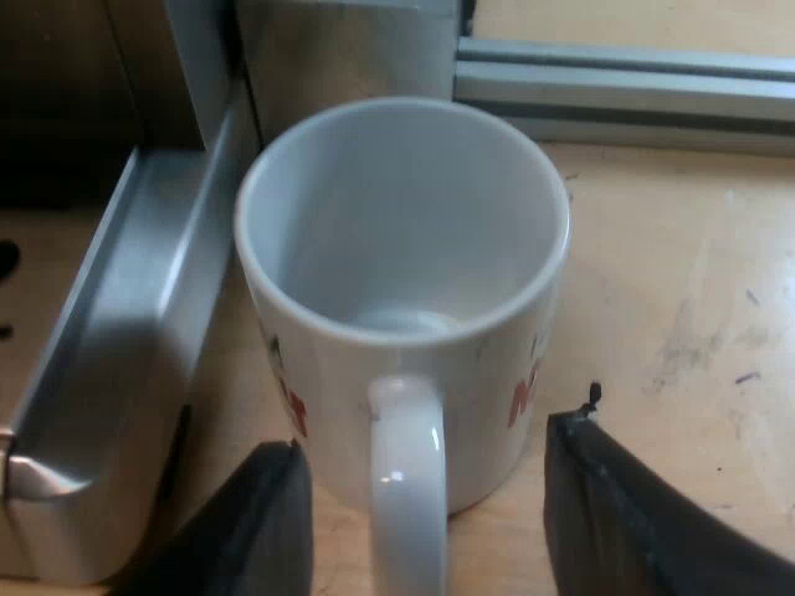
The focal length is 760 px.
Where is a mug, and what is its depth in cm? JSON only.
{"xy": [404, 284], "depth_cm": 26.1}
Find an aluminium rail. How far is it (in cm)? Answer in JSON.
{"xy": [620, 86], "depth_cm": 31.8}
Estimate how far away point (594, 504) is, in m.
0.099
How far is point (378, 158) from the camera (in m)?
0.216
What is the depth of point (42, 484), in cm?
18.9
